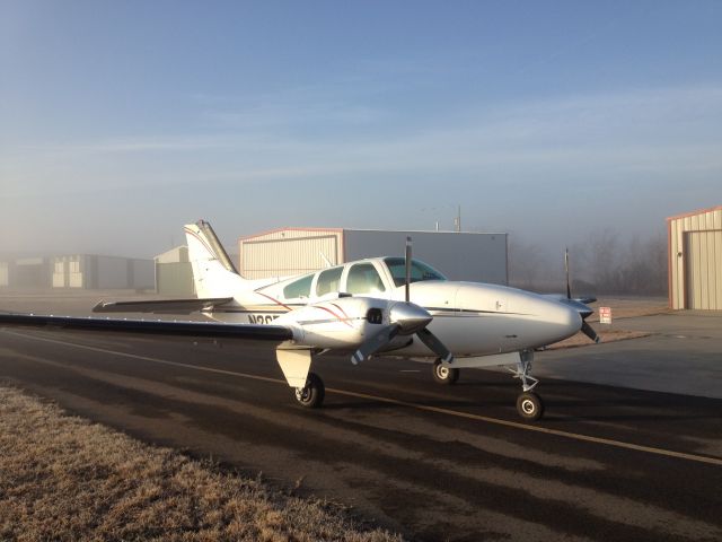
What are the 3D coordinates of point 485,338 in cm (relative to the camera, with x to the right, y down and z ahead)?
(209, 112, 985)

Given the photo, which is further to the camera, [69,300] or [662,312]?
[69,300]

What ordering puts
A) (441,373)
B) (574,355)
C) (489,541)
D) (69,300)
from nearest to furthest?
1. (489,541)
2. (441,373)
3. (574,355)
4. (69,300)

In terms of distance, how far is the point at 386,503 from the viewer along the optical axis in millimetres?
5855

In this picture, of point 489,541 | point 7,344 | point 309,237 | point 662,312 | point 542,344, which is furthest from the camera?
point 309,237

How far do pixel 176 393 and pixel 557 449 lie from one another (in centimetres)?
765

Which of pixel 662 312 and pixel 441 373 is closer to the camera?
pixel 441 373

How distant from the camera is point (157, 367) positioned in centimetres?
1578

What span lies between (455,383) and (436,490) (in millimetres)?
6543

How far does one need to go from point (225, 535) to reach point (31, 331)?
25.7 meters

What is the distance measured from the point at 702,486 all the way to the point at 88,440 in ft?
24.9

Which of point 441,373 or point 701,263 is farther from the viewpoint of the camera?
point 701,263

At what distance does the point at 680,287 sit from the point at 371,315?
1214 inches

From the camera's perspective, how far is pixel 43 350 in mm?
19688

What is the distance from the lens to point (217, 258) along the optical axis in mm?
16891

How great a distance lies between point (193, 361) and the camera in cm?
1683

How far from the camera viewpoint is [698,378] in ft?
42.4

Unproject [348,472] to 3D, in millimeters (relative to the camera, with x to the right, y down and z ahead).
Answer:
(-151, 2337, 6832)

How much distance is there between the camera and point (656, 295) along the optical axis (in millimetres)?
62281

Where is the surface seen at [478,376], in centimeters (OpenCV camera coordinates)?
(275, 246, 1371)

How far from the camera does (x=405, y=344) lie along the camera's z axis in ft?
33.7

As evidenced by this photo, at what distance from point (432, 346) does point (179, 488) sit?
4838mm

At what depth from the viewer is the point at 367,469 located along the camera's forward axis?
6.96 m
